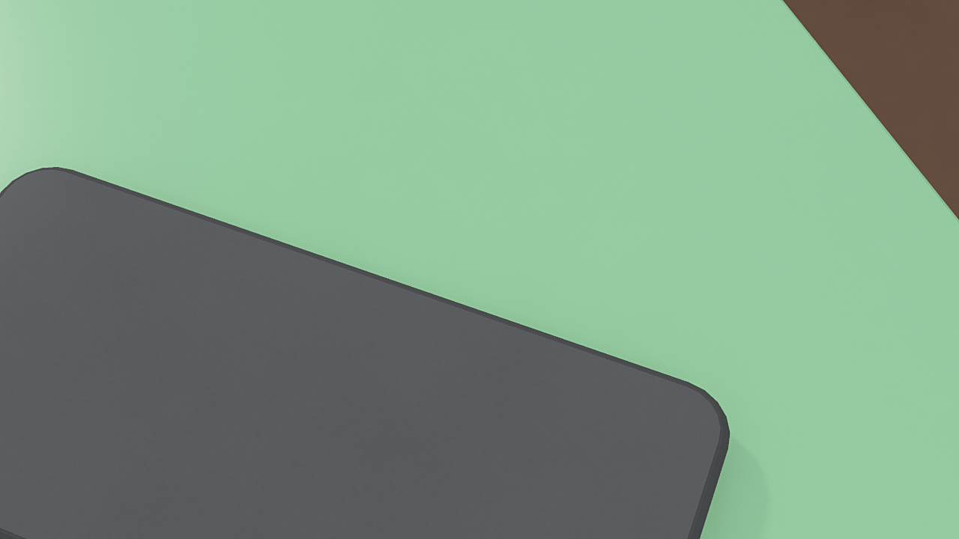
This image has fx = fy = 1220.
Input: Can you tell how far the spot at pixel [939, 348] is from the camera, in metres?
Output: 0.233 m
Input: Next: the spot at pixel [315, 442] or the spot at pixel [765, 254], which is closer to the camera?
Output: the spot at pixel [315, 442]
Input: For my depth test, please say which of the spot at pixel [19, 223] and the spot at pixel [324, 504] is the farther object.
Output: the spot at pixel [19, 223]
